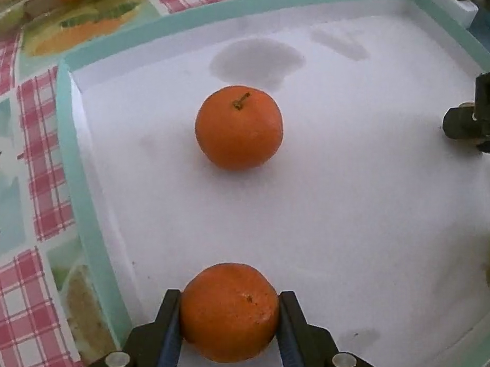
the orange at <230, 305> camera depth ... 9.9 cm
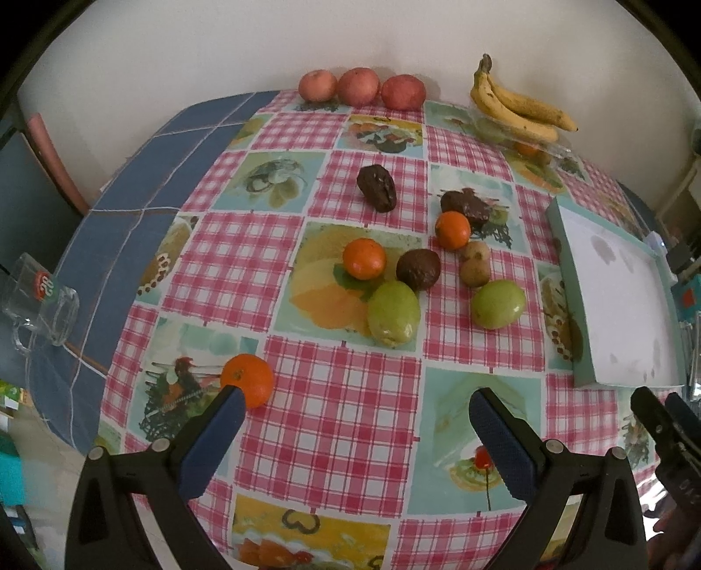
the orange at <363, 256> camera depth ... 20.5 cm
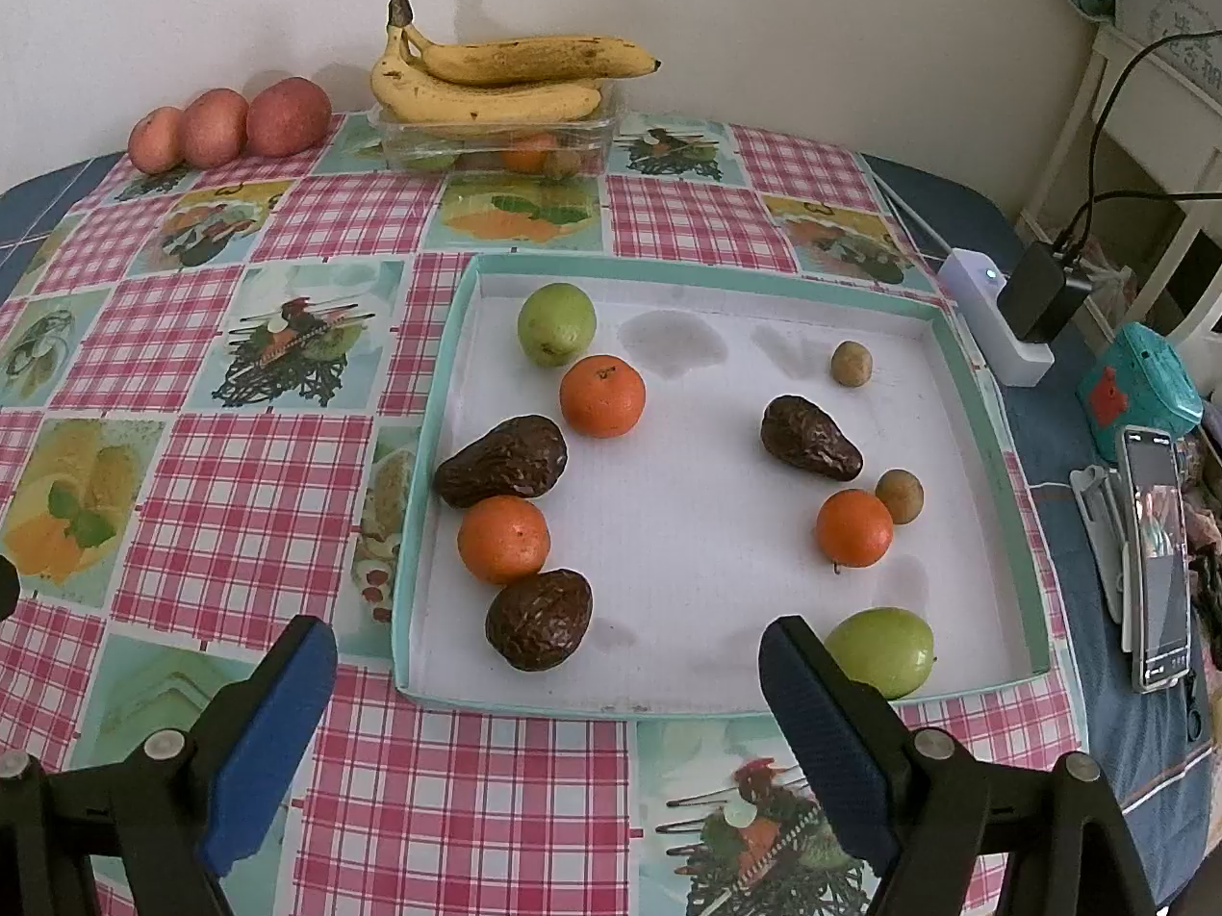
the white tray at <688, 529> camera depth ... 25.2 cm
